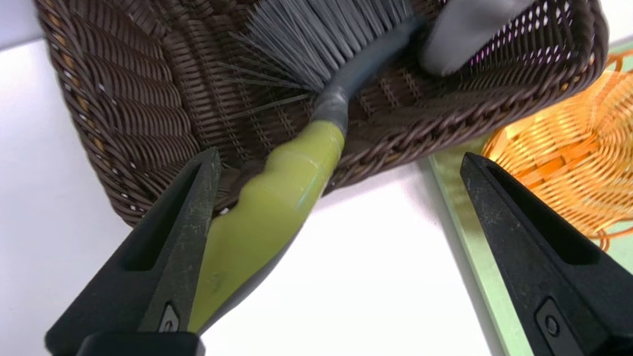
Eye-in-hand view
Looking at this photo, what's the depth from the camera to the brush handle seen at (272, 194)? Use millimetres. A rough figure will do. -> 135
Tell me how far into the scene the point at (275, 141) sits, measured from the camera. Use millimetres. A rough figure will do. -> 277
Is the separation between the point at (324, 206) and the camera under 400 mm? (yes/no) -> yes
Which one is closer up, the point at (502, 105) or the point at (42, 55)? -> point at (502, 105)
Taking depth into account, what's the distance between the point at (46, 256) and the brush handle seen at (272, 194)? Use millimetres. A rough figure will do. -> 241
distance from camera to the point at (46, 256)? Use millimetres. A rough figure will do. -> 269
